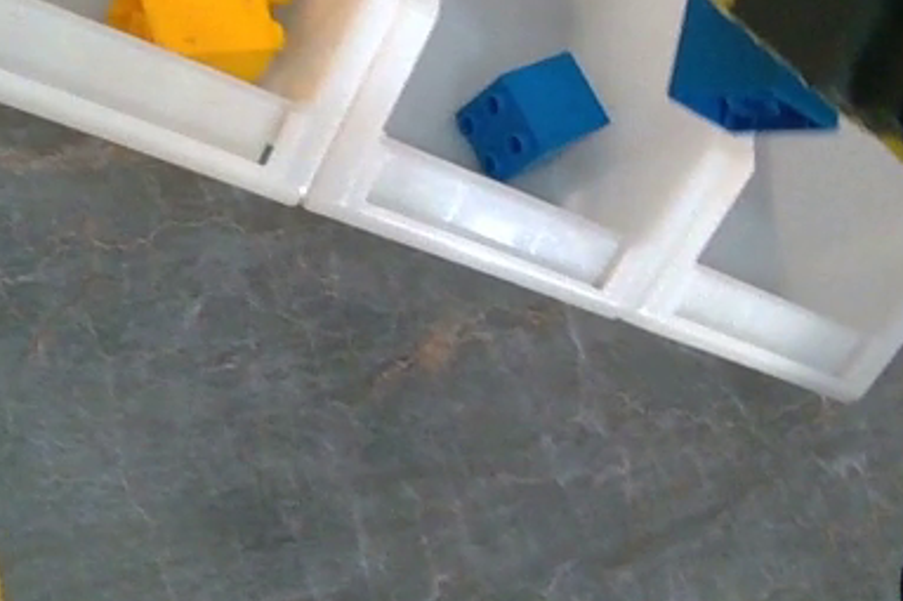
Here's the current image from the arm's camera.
Operator: Give the pixel coordinates of a single small blue studded brick.
Robot: (531, 114)
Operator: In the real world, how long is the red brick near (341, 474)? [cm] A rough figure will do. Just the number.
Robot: not in frame
